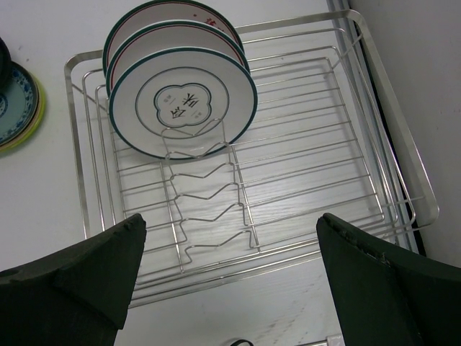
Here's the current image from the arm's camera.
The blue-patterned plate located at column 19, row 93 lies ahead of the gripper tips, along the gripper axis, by 289 millimeters.
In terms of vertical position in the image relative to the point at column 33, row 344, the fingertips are further up.
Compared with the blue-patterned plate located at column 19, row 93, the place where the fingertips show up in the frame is lower.
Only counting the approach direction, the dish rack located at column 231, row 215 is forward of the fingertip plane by 152 millimeters.
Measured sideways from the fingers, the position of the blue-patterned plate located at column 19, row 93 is 313 millimeters left.
